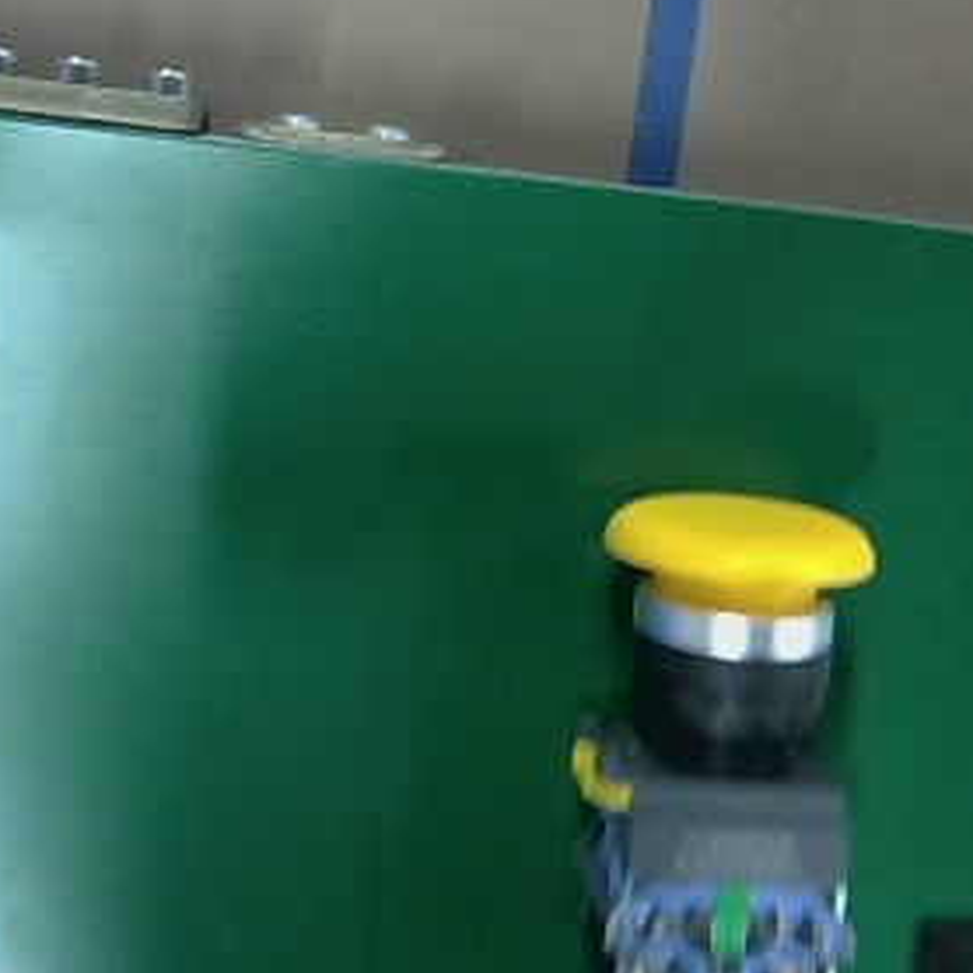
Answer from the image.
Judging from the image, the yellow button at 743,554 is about 1.6 inches long.
